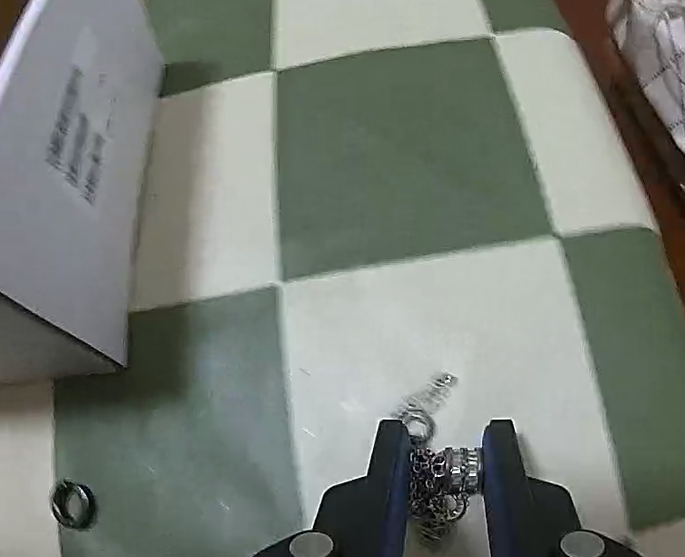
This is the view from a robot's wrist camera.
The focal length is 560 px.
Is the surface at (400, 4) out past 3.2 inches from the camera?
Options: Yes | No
Yes
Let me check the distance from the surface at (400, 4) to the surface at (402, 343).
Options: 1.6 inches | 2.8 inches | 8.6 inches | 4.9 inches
4.9 inches
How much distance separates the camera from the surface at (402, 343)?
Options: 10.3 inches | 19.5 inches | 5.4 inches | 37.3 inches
5.4 inches
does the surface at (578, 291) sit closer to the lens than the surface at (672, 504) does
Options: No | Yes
No
